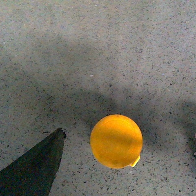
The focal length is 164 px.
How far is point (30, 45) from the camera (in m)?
0.25
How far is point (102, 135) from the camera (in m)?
0.11
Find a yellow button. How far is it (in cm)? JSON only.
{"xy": [116, 141], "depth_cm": 10.9}
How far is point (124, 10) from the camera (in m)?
0.28
